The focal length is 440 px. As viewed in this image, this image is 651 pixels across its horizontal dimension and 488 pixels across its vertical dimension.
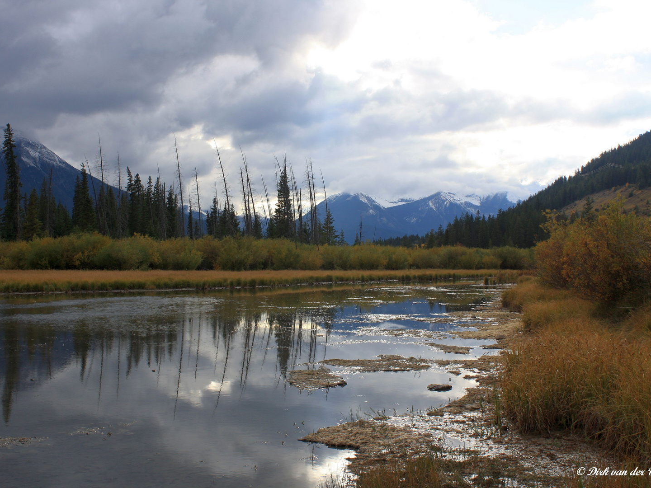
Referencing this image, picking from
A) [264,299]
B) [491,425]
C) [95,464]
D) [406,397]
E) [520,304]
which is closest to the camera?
[95,464]

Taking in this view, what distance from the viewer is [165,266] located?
4750 cm

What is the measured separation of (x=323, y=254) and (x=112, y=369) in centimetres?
4510

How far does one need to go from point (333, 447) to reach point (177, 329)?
1186 cm

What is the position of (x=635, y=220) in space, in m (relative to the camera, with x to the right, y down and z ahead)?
(9.79, -0.75, 13.95)

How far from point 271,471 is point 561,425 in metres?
4.55

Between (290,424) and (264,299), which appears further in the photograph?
(264,299)

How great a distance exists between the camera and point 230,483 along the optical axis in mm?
5661

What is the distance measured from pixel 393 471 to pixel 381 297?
25.3m

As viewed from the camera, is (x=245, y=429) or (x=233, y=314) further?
(x=233, y=314)

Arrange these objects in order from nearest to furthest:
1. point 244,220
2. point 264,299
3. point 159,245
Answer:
point 264,299
point 159,245
point 244,220

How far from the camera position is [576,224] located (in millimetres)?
19529

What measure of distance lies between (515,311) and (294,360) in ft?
49.8

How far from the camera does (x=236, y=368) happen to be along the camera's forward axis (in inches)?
460

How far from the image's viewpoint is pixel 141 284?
109 feet

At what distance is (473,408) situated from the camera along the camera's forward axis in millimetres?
8186

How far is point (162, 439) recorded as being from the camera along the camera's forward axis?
704 centimetres

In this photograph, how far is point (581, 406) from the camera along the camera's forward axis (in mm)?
6763

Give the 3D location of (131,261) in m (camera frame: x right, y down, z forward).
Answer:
(-19.21, 1.74, 43.52)

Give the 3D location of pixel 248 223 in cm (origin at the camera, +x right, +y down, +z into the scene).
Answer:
(-1163, -308, 6625)

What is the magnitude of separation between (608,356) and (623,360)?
0.93 ft

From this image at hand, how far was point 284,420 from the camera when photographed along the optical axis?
7.84 m
